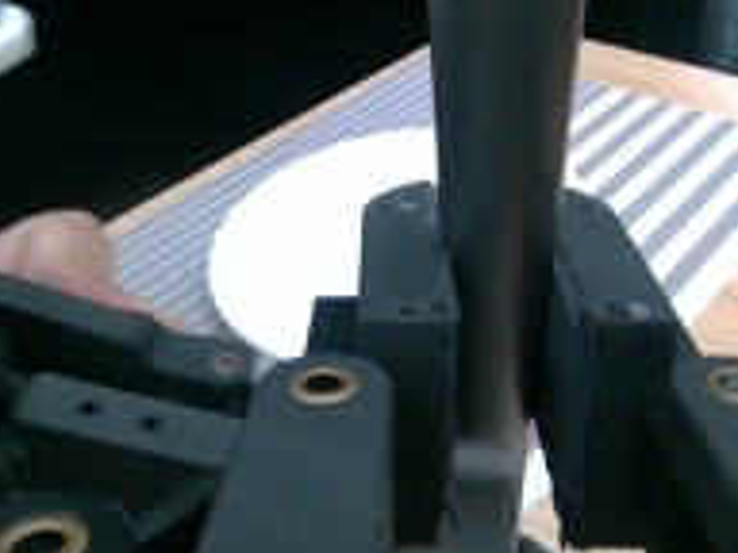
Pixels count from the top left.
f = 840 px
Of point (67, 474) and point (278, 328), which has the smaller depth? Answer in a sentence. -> From the camera's viewpoint, the closer of point (67, 474) and point (278, 328) is point (67, 474).
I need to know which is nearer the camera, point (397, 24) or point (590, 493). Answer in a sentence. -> Between point (397, 24) and point (590, 493), the one that comes first in depth is point (590, 493).
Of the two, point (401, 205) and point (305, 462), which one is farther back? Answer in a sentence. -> In this photo, of point (401, 205) and point (305, 462), the more distant one is point (401, 205).
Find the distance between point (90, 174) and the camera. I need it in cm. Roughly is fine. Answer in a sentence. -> Seen from the camera, point (90, 174) lies at a depth of 116 cm.
